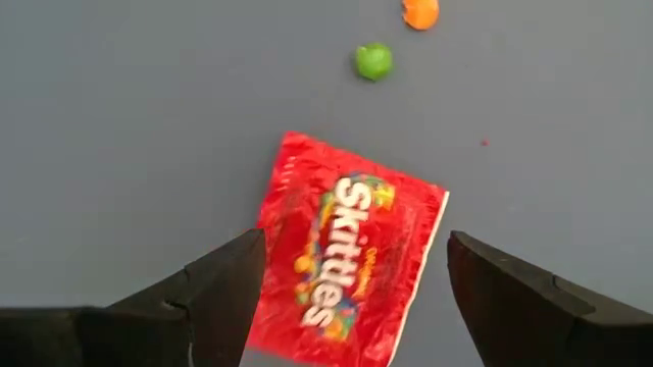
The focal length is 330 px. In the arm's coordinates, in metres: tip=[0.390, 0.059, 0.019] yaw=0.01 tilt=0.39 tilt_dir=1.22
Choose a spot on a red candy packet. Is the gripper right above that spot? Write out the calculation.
Red candy packet: at (352, 214)
Going straight down, the gripper lands at: (349, 233)
Offset right in the image ≈ 0.001 m
Offset up in the image ≈ 0.007 m
Image right, in the arm's axes = (cos(yaw), sin(yaw)) = (cos(0.01), sin(0.01)) = (1.000, 0.010)
Image up, in the arm's axes = (-sin(yaw), cos(yaw)) = (-0.010, 1.000)
Move = offset right × image right + offset up × image up = 0.001 × (1.000, 0.010) + 0.007 × (-0.010, 1.000) = (0.001, 0.007) m
Target = tip + move = (0.390, 0.059) + (0.001, 0.007) = (0.391, 0.066) m
Distance to move = √(0.001² + 0.007²) = 0.007 m
Lined up (within 0.02 m)? 0.007 < 0.02, so yes
